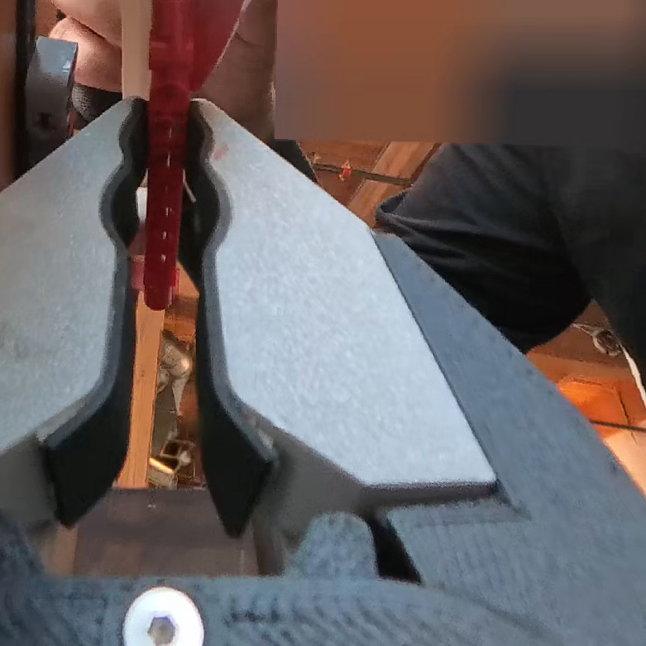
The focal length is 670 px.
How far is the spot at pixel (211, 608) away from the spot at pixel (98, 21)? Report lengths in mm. My estimate is 202 mm.
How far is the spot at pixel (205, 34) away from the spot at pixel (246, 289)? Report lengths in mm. My estimate is 56 mm.
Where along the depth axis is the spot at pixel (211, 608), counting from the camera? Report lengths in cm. Somewhere near 5.7 cm.
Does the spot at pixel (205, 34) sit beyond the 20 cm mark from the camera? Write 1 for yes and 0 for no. 0
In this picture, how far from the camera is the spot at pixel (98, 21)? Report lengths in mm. 201 mm, roughly.
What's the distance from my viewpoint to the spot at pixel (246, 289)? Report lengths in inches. 3.4 in from the camera.
